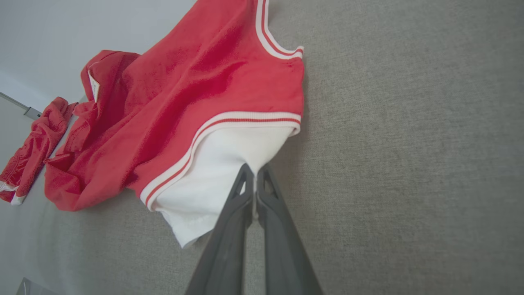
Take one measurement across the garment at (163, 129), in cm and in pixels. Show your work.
Physical size ≈ 27.7 cm
Endpoints: (99, 202), (267, 14)
Size in the image = √((267 - 99)² + (202 - 14)²) = 252 px
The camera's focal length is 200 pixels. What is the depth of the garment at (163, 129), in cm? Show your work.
Depth = focal length · physical size / size in the image = 200 · 27.7 / 252 = 22.0 cm
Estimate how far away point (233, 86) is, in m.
0.201
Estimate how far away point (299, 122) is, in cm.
13.9
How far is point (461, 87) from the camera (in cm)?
11.9
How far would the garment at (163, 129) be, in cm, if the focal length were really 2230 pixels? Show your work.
Depth = focal length · physical size / size in the image = 2230 · 27.7 / 252 = 245.1 cm
